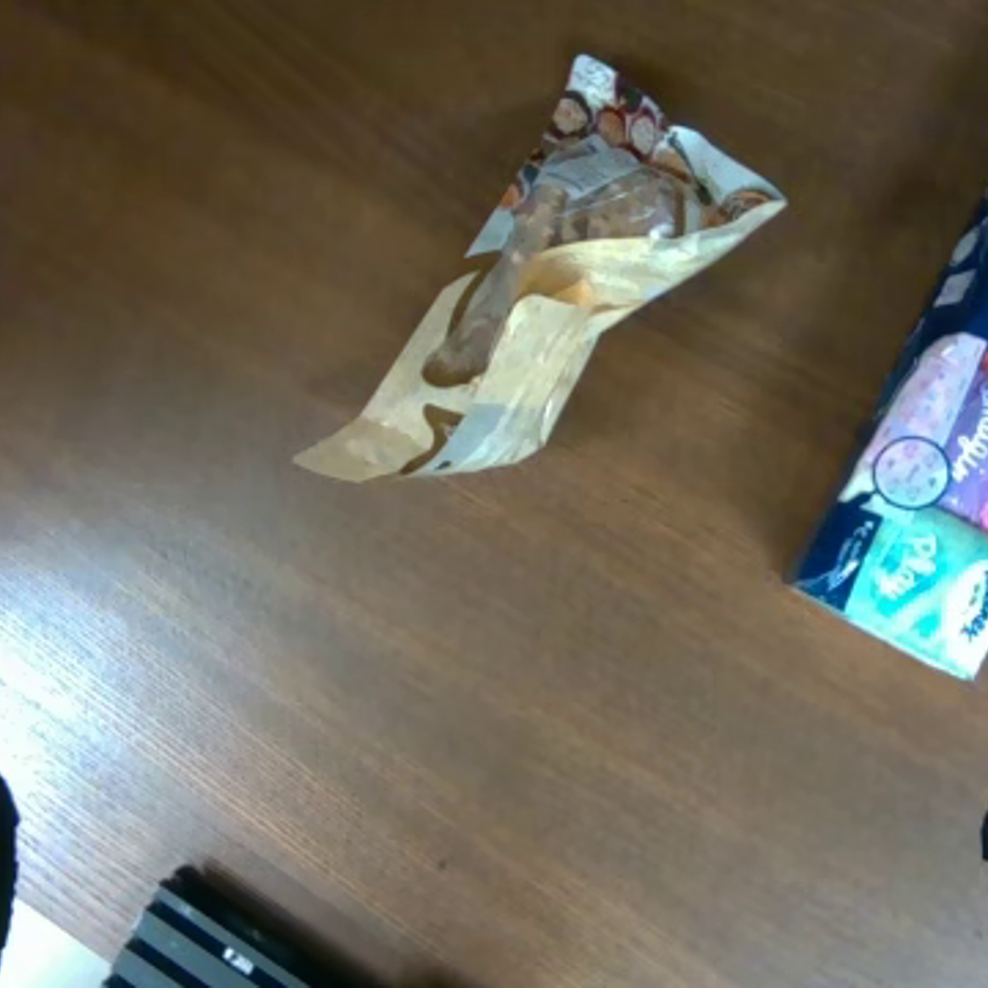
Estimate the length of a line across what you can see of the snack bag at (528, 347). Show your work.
Real size: about 16.6 cm
Endpoints: (441, 472), (684, 126)
Size in the image = sqrt((684 - 441)^2 + (472 - 126)^2) = 423 px
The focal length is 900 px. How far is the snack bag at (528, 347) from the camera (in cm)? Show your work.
Distance = focal length * real size / size in the image = 900 * 16.6 / 423 = 35.3 cm
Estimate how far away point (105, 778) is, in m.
0.422
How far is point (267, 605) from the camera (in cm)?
41.6
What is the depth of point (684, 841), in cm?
38.8
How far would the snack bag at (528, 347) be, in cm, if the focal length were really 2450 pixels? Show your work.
Distance = focal length * real size / size in the image = 2450 * 16.6 / 423 = 96.1 cm
